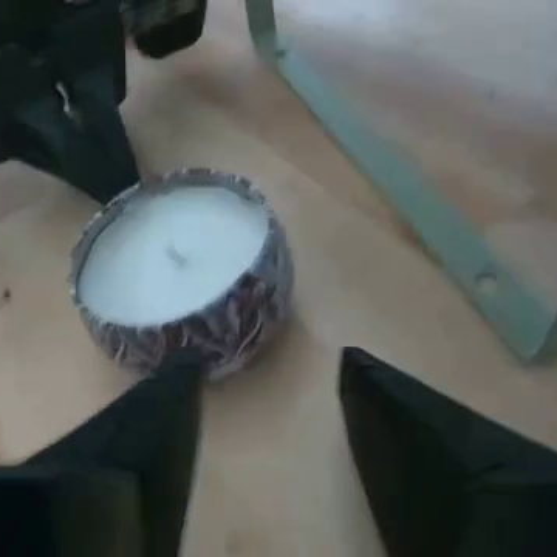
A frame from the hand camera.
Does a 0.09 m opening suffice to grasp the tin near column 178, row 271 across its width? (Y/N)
Y.

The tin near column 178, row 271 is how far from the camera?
I'd say 0.129 m.

